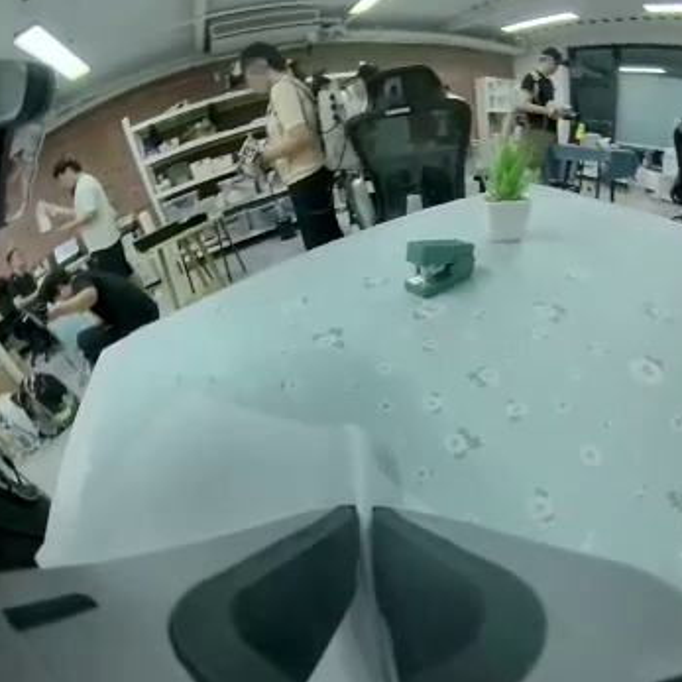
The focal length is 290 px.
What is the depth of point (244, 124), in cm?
298.8
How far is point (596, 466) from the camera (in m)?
0.107
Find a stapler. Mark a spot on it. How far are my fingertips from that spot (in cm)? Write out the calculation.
Where the fingertips would meet: pixel (344, 500), depth ≈ 10.7 cm
Stapler: pixel (445, 262), depth ≈ 23.2 cm
Forward = object depth - fingertip depth = 23.2 - 10.7 = 12.5 cm
Right of the fingertips ≈ 7.5 cm
Down from the fingertips ≈ -13.5 cm
Distance = sqrt(forward^2 + right^2 + down^2) = sqrt(12.5^2 + 7.5^2 + (-13.5)^2) = 19.9 cm
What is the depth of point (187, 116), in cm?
263.9
